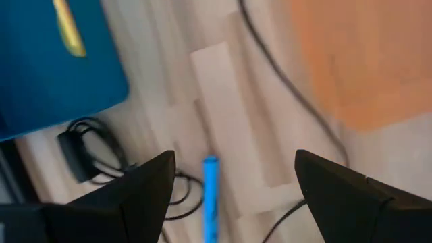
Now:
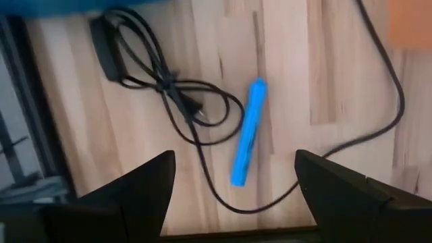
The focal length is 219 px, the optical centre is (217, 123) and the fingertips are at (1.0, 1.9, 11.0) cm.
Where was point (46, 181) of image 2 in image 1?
out of view
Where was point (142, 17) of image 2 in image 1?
[102, 122]
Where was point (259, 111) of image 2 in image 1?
[215, 184]
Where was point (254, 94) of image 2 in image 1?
[209, 169]
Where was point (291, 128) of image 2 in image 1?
[251, 192]
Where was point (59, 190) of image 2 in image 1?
out of view
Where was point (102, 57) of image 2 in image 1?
[71, 164]
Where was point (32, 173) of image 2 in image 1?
out of view
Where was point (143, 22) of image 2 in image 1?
[103, 125]
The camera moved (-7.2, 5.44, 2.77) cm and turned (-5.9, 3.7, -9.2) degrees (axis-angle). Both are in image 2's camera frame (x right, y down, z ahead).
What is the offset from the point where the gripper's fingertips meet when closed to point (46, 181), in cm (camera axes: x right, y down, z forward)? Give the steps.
Same point in image 1: out of view, so can't triangulate
Estimated depth ~ 24.7 cm
Right of the camera ~ -19.5 cm
Down from the camera ~ 6.6 cm
Offset = (right, down, depth) - fingertips = (-19.5, 6.6, 24.7) - (1.0, 1.9, 11.0) = (-20.5, 4.7, 13.7) cm
Between the fingers? no
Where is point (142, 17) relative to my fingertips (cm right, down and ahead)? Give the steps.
Same point in image 1: (102, 122)
Lens distortion: small
Without the rotation = (102, 122) rotated by (5.9, -3.7, 9.2) degrees = (86, 78)
Shift in y = 78 - 17 = 61 px
Pixels from centre = 78 - 123 = -45 px
Depth = (focal length * move down - pixels from centre * move ahead) / shift = (219 * 5.44 - (-45) * 2.77) / 61 = (1191.36 - (-124.65)) / 61 = 1316.01 / 61 = 21.6 cm
Right of the camera = (x - centre x) * depth / focal length = (142 - 217) * 21.6 / 219 = -7.4 cm
Down from the camera = (y - centre y) * depth / focal length = (17 - 123) * 21.6 / 219 = -10.5 cm
Offset = (right, down, depth) - fingertips = (-7.4, -10.5, 21.6) - (1.0, 1.9, 11.0) = (-8.4, -12.4, 10.6) cm
Between the fingers? no
